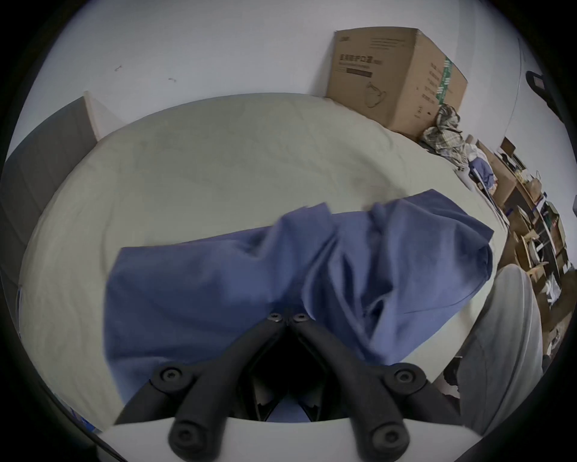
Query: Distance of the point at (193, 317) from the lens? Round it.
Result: 11 centimeters
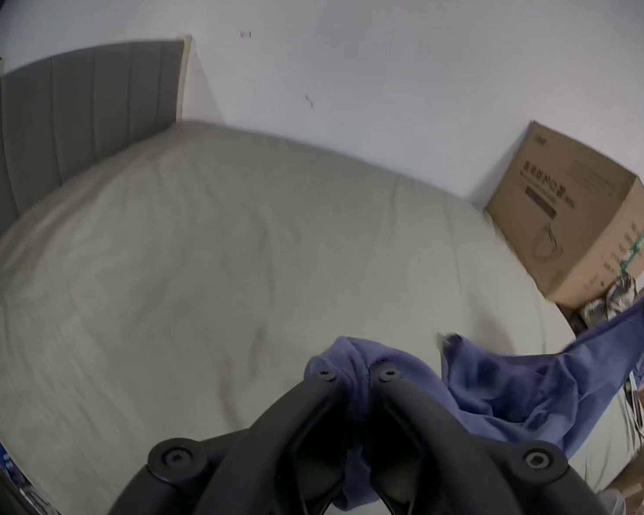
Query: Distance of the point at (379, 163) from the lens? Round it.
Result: 98 centimeters
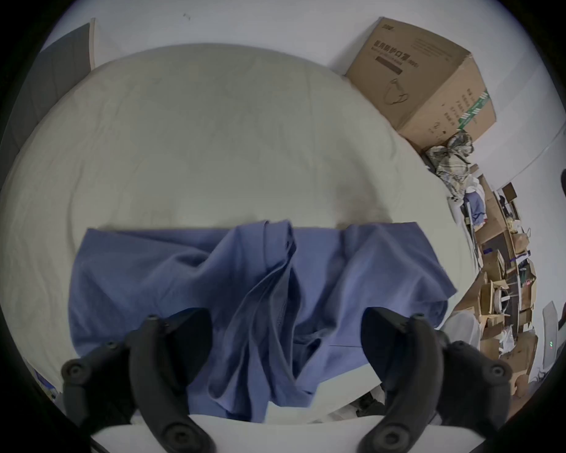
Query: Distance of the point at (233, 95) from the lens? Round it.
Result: 26 centimeters
